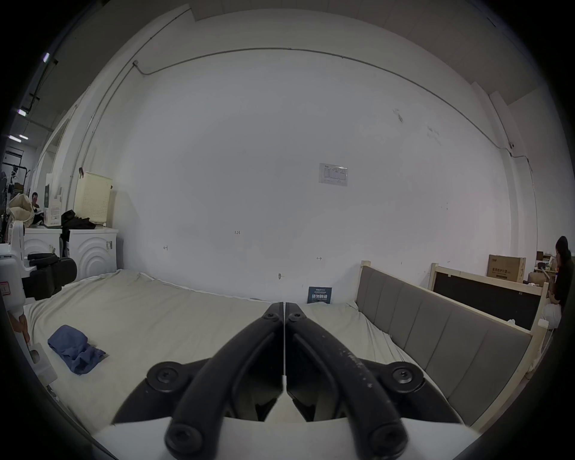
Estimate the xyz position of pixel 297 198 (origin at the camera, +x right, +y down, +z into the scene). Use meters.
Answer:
(0.073, -0.235, 1.227)

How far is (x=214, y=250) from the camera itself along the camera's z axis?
120.7 cm

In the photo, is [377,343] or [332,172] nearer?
[377,343]

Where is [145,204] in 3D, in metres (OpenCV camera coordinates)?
(-1.306, -0.238, 1.200)

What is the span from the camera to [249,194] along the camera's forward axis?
1.22 meters

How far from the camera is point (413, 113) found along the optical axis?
1.26 m

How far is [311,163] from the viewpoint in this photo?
1232 mm

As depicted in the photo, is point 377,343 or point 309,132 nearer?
point 377,343

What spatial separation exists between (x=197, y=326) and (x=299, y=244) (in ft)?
2.77

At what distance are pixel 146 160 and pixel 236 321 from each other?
167.3 centimetres

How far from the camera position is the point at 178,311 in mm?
736

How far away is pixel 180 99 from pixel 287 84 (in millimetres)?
1139

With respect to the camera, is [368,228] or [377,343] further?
[368,228]

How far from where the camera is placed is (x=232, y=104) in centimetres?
121.9

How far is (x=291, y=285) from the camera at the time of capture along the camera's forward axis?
1216 mm

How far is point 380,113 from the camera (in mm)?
1252

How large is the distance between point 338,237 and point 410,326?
0.81 meters

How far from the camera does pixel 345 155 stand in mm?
1238

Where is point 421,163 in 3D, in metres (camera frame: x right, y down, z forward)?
(1.317, -0.663, 1.254)

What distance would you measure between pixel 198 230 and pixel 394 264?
1.62 meters

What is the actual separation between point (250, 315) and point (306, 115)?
1557 mm
